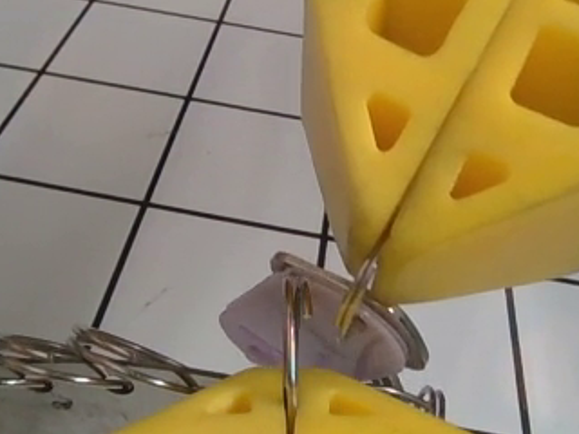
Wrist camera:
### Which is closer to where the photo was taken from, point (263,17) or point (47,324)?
point (47,324)

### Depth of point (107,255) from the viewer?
367 millimetres

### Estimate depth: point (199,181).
412 millimetres

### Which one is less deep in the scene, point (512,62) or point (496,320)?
point (512,62)

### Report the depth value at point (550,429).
330 millimetres

